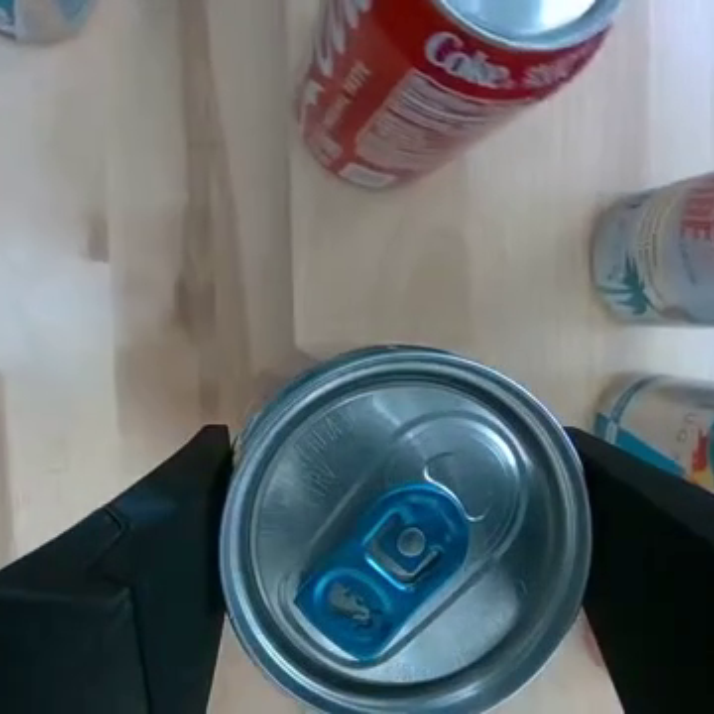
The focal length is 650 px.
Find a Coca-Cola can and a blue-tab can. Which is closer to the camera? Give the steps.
Coca-Cola can: pixel (429, 68), depth ~ 14.1 cm
Blue-tab can: pixel (407, 526), depth ~ 8.7 cm
Depths: 8.7 < 14.1
Closer to the camera: blue-tab can
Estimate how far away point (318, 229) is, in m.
0.25
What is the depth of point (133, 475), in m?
0.28
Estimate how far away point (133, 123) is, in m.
0.27
